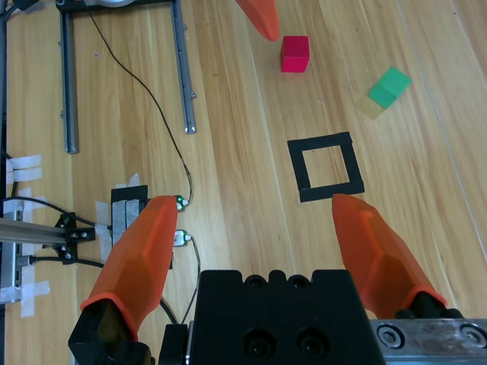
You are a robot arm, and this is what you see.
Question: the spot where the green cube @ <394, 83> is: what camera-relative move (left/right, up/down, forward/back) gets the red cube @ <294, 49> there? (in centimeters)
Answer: Right 15.3 centimeters, down 5.7 centimeters, back 1.1 centimeters.

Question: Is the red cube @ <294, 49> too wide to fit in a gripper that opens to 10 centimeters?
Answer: No.

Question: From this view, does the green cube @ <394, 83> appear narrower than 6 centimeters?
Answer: Yes.

